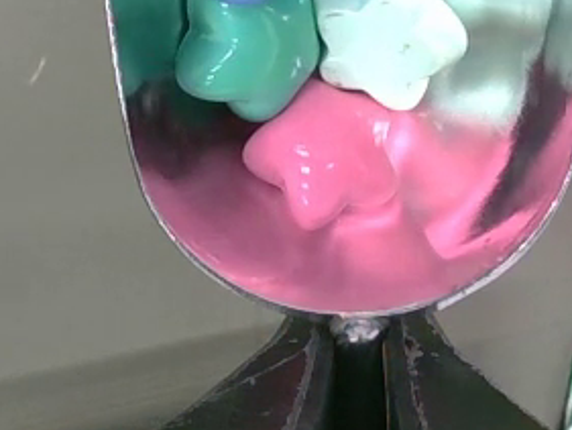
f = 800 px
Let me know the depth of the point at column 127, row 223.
~35.1cm
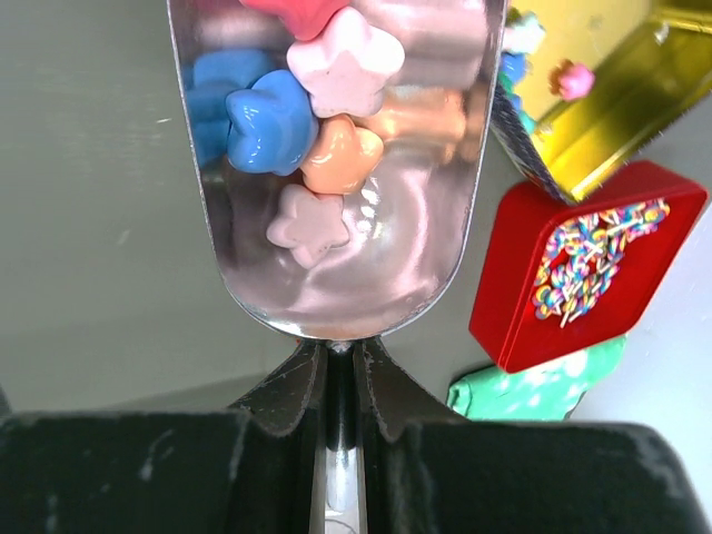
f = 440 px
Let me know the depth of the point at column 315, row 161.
~10.8cm
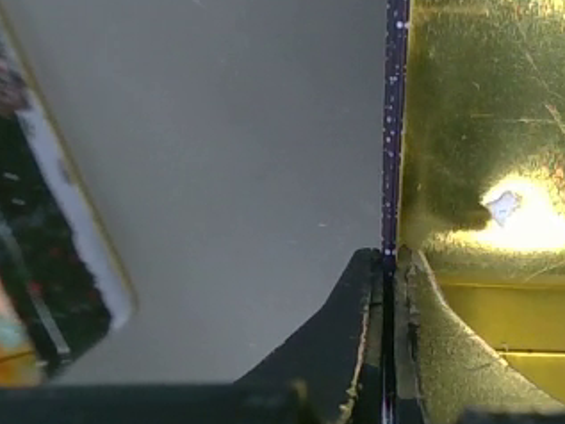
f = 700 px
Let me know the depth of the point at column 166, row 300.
~31.2cm
